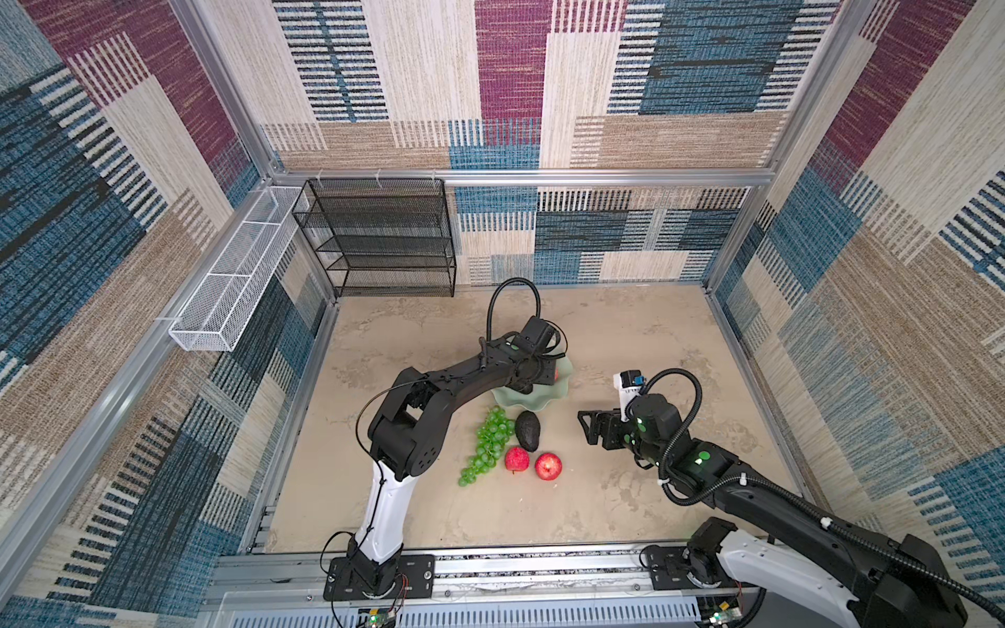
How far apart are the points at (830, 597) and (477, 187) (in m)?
0.988
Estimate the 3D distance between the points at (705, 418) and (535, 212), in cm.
67.5
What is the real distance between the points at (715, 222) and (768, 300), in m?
0.257
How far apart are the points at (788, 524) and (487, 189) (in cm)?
88.8
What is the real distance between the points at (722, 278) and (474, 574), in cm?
105.7
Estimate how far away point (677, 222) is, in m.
1.113
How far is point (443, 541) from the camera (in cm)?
79.0
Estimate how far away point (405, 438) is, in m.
0.538
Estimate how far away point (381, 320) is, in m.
1.167
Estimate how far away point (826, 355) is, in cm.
83.0
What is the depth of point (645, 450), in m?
0.668
